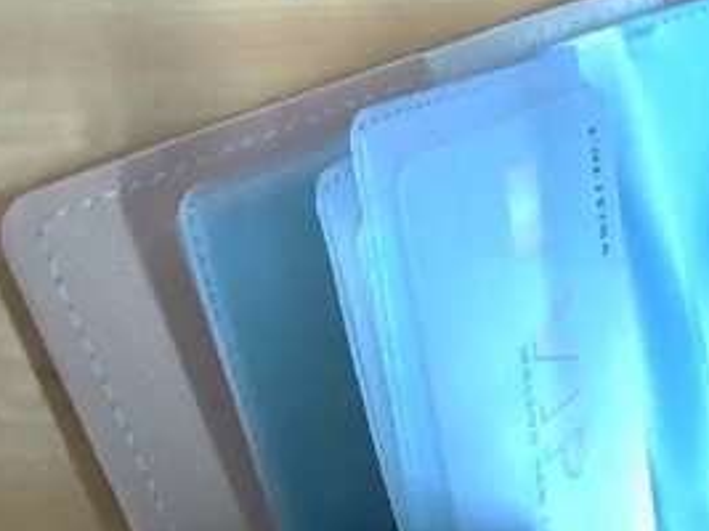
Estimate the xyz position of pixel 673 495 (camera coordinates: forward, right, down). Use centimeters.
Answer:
(17.4, 5.0, 3.6)

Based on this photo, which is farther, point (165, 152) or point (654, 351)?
point (654, 351)

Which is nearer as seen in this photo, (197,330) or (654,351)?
(197,330)

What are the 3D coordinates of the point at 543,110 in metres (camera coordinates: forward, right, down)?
(0.154, 0.025, -0.020)

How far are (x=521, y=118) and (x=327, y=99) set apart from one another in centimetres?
2.5

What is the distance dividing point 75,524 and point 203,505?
16mm

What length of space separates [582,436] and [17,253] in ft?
0.255

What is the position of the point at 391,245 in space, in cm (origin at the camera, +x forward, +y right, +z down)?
(13.5, 0.5, -0.2)

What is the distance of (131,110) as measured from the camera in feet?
0.456

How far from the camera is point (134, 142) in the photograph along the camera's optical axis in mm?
139

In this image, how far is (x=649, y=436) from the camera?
0.563ft

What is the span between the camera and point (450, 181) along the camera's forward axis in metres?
0.143

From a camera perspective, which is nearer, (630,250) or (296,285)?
(296,285)

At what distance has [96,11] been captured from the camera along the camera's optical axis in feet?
0.449

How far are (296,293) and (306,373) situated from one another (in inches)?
0.41

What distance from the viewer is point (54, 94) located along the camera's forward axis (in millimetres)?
135

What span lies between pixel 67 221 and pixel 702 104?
9.6 cm

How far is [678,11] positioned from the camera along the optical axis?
17.4cm

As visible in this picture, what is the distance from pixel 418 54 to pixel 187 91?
0.033m

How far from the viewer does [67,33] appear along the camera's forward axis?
0.135 m

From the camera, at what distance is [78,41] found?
136 millimetres
